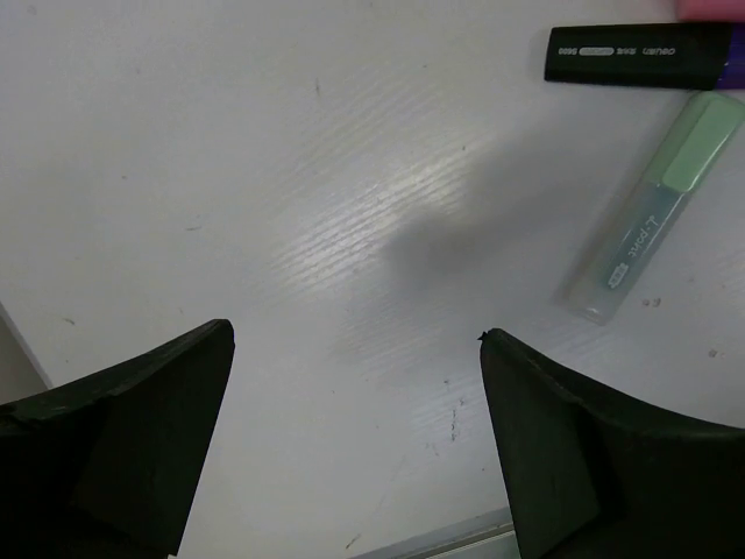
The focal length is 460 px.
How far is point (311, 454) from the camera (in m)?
0.300
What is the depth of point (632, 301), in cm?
23.6
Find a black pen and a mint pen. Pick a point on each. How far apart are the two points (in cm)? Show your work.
Black pen: at (640, 55), depth ≈ 20.2 cm
Mint pen: at (658, 210), depth ≈ 22.2 cm
Difference across the image ≈ 6.9 cm
Depth difference = 22.2 - 20.2 = 2.0 cm
Straight-line distance = √(difference across the image² + depth difference²) = √(6.9² + 2.0²) = 7.2 cm
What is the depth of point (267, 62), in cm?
25.2
